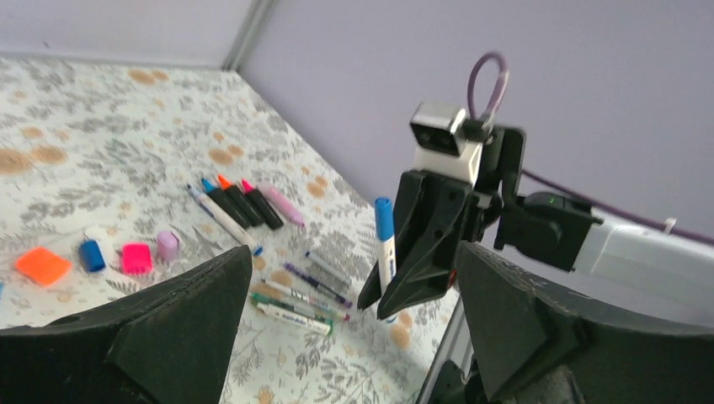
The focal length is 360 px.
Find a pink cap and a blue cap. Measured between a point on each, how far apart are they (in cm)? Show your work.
Pink cap: pixel (167, 240), depth ≈ 38.5 cm
Blue cap: pixel (382, 204), depth ≈ 24.3 cm
Difference in the image plane ≈ 22.4 cm
Depth difference = 38.5 - 24.3 = 14.2 cm
Total distance = sqrt(difference in the image plane^2 + depth difference^2) = sqrt(22.4^2 + 14.2^2) = 26.5 cm
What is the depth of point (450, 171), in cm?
31.4
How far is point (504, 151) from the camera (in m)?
0.352
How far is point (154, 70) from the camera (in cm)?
65.1
